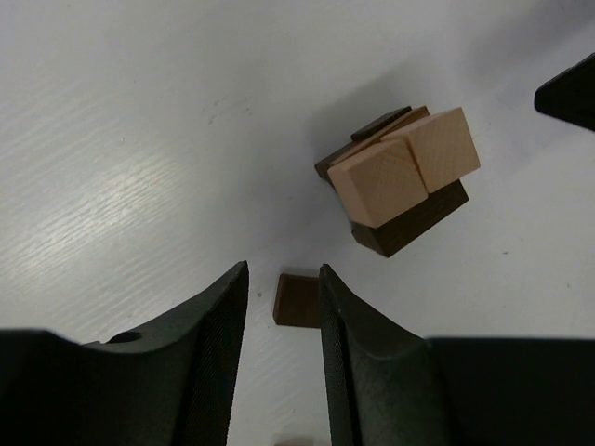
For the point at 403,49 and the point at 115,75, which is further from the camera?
the point at 403,49

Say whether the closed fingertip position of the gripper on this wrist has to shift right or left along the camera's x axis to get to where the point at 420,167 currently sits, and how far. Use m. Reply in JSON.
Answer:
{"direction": "right", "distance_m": 0.062}

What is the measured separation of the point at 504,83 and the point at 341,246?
6.29 inches

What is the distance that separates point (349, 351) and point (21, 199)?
0.681 ft

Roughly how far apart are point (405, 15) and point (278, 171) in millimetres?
127

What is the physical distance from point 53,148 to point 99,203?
0.037 metres

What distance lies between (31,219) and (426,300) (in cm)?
25.2

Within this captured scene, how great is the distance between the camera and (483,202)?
0.257 m

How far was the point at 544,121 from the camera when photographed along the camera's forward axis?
25.9 centimetres

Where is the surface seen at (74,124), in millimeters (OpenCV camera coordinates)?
(-120, -55, 196)

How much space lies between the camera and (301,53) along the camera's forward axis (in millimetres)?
216

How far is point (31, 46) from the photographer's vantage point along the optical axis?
187 millimetres

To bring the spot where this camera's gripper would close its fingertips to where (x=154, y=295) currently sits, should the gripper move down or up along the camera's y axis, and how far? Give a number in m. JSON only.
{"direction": "down", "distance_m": 0.024}

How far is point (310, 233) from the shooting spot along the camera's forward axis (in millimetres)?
233

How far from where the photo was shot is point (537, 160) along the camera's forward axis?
262 millimetres

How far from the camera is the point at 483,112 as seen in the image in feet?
0.812

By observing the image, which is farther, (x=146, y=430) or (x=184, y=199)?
(x=184, y=199)

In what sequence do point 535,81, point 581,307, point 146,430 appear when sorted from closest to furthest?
point 146,430 → point 535,81 → point 581,307

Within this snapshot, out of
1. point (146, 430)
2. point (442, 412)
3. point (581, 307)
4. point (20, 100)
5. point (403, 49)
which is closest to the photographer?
point (442, 412)

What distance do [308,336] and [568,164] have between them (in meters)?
0.231

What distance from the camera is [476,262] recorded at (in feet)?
0.863

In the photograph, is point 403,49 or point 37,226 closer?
point 37,226

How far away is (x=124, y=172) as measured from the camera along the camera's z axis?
0.205 m

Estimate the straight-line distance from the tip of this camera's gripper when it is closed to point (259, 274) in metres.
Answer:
0.083

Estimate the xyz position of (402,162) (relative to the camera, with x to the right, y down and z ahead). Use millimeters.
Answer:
(47, -28, 161)

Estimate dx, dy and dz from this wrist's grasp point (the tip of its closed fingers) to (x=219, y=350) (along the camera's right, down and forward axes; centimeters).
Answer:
(-1.5, 1.7, -4.9)

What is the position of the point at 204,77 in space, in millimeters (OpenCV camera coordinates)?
(-53, -84, 207)
